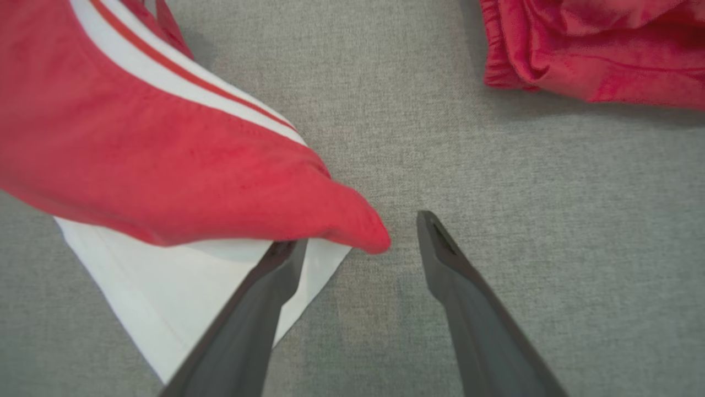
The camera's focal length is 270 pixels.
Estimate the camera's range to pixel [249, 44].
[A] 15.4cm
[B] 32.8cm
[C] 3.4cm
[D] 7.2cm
A
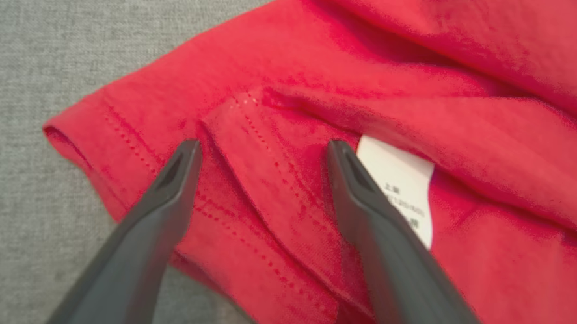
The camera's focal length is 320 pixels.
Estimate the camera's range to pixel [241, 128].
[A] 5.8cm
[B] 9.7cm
B
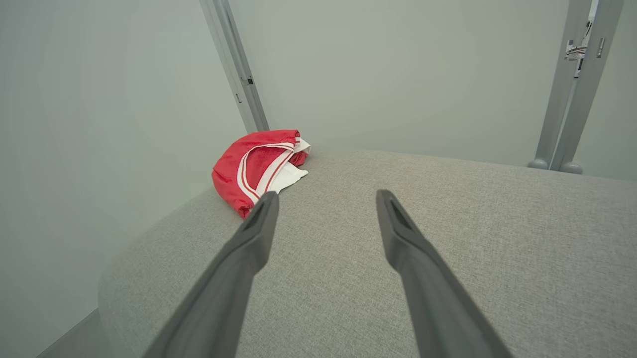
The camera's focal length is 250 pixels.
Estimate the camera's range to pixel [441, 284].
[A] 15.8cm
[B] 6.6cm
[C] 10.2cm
B
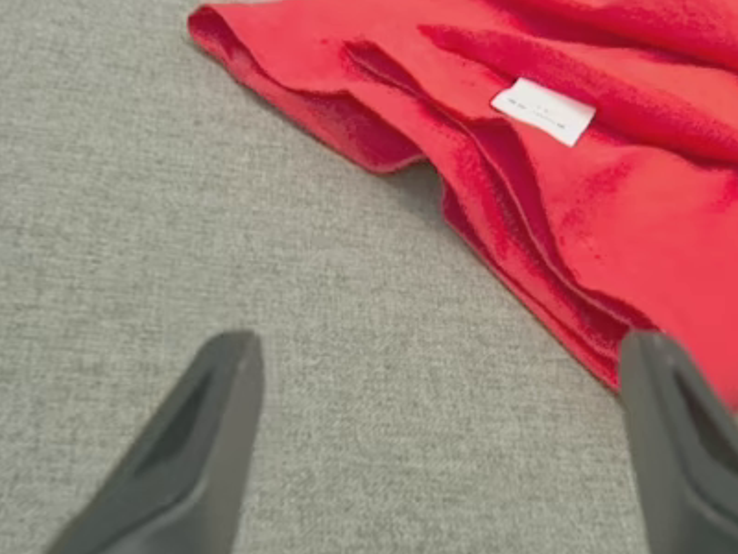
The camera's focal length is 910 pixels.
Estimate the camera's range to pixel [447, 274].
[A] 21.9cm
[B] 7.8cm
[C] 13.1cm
A
